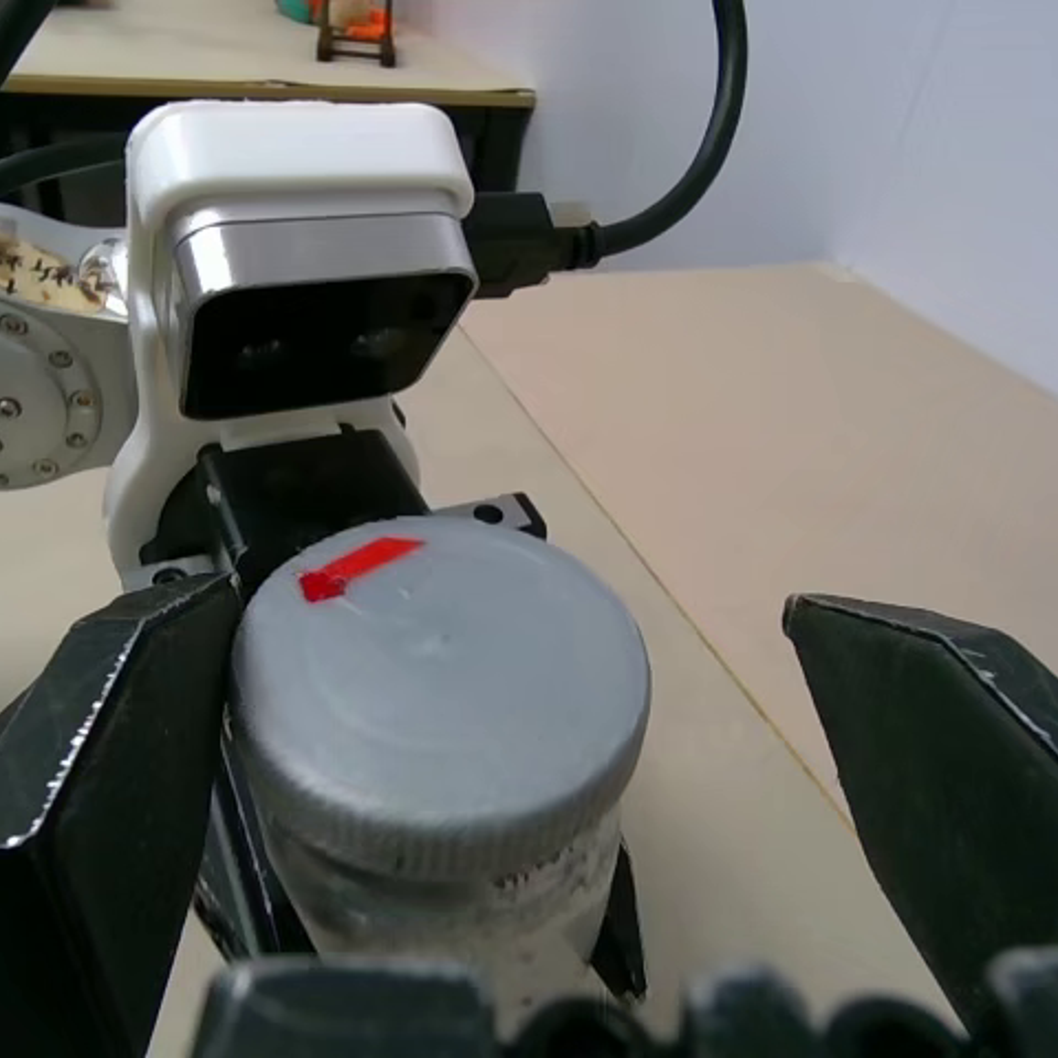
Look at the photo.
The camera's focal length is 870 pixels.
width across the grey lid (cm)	4
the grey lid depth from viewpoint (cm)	9
